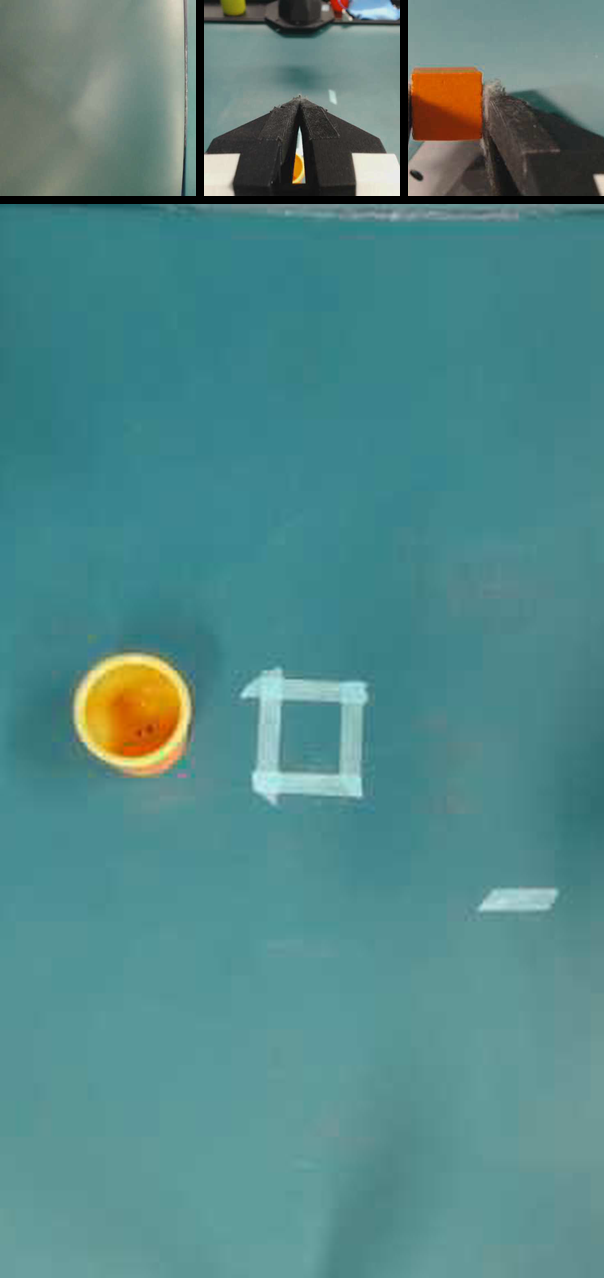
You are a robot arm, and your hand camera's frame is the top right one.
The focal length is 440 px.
<question>Could you tell me the width of the block at (447, 104) in cm? A rough figure will do.</question>
<answer>2cm.</answer>
